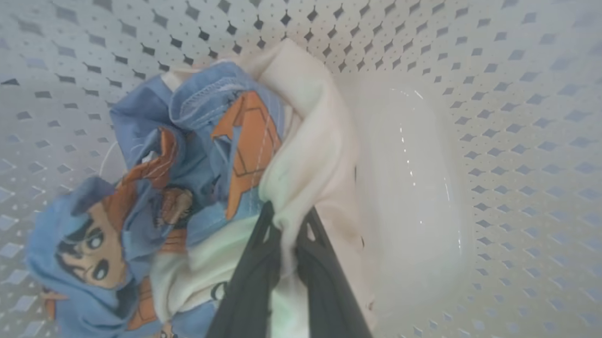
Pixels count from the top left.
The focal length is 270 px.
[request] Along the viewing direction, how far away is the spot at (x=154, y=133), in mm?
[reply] Maybe 141 millimetres.
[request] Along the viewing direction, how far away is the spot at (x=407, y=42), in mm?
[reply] Maybe 162 millimetres.
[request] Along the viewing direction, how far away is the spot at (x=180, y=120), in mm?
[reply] Maybe 140 millimetres.
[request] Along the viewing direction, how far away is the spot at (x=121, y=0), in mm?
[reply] Maybe 97 millimetres.
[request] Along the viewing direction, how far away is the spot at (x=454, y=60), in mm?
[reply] Maybe 165 millimetres.
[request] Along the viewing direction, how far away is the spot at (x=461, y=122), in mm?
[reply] Maybe 188 millimetres.
